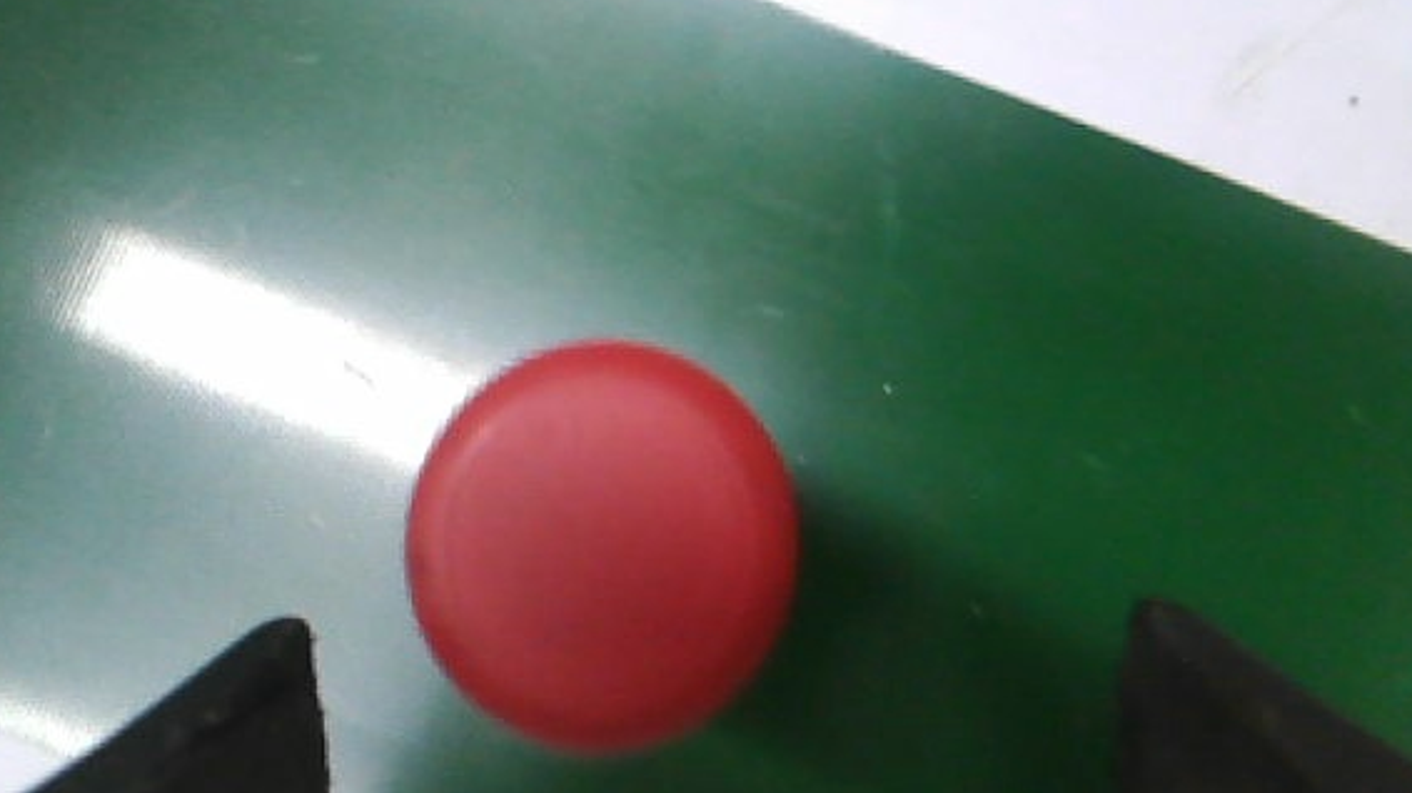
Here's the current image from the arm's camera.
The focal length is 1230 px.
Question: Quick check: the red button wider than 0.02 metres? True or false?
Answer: true

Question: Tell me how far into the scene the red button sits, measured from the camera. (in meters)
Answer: 0.122

